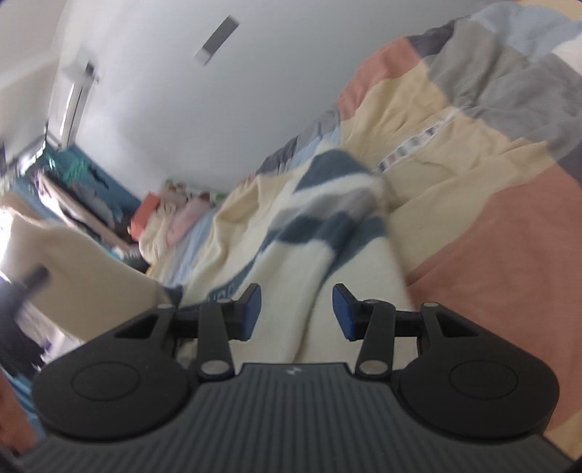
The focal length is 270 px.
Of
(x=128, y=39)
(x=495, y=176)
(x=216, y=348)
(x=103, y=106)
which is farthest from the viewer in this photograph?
(x=103, y=106)

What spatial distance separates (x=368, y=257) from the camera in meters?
0.217

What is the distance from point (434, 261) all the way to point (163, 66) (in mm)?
1864

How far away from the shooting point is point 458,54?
0.321 meters

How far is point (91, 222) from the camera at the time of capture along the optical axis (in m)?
1.443

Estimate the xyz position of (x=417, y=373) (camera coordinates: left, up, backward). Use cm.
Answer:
(-2.8, -3.4, -5.1)

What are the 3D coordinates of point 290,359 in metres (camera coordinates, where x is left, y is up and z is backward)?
(0.006, -0.135, -0.248)

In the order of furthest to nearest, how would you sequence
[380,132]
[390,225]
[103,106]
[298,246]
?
[103,106], [380,132], [298,246], [390,225]

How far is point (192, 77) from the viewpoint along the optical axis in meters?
1.437

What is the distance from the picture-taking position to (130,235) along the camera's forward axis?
76.48 inches

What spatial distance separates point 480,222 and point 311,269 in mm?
160

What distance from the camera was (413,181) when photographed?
0.947 feet

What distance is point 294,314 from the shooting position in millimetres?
254

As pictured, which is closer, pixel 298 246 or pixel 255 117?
pixel 298 246

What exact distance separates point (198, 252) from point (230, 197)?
0.638 ft

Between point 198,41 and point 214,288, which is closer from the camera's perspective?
point 214,288

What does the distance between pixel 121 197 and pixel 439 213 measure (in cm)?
256.1

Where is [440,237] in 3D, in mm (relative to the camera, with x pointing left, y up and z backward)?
(-123, -10, -207)

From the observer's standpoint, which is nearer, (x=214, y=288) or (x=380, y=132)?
(x=380, y=132)

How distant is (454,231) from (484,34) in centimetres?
38.2

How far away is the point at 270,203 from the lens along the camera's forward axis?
524 mm

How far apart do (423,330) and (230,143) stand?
1.860 meters

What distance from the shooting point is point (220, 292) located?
0.462 metres
